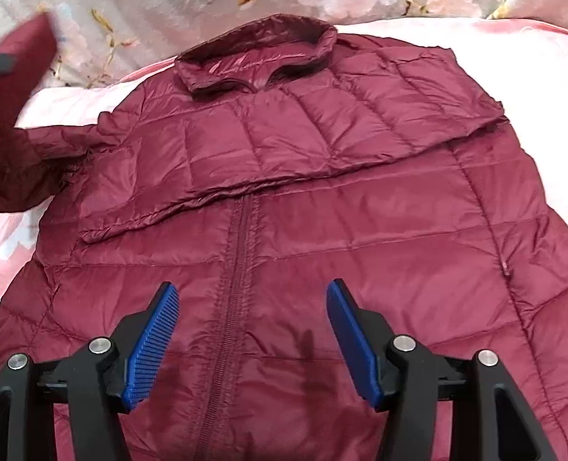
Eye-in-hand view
Find the zip. Give the pixel, then the depth in centimetres. It may not be in the frame, in which case answer "unknown".
(237, 280), 18.9 centimeters

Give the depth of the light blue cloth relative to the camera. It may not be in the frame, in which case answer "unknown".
unknown

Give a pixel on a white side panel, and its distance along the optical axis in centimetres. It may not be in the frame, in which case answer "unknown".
unknown

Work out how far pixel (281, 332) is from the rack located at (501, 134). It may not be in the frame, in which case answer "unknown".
unknown

